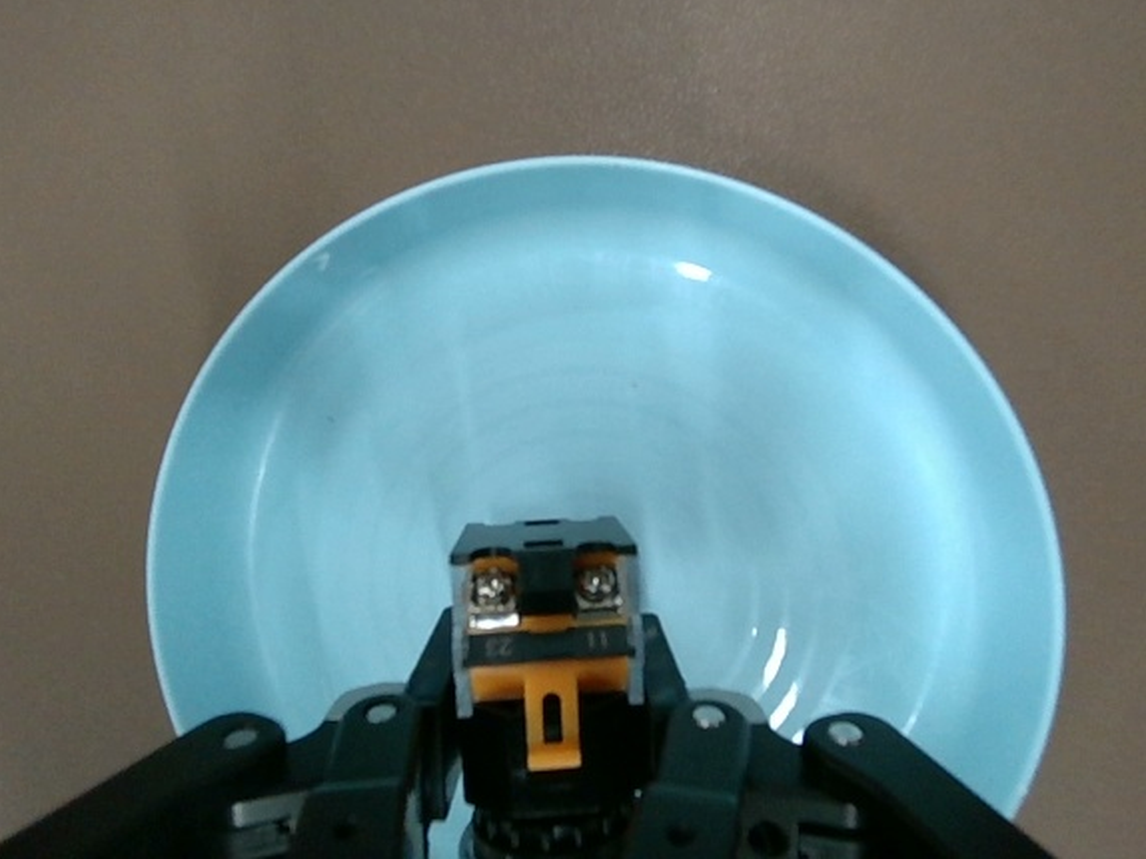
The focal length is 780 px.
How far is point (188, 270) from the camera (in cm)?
17.6
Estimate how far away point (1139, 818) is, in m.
0.172
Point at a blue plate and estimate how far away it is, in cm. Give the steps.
Position in the image: (649, 344)
Edges: (177, 420), (1049, 509)
Span in pixels = sqrt((1049 - 177)**2 + (509 - 420)**2) = 877 px
Real span ~ 17.4 cm
Distance from the camera = focal length * real span / span in pixels = 780 * 17.4 / 877 = 15.5 cm
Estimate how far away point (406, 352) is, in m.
0.166
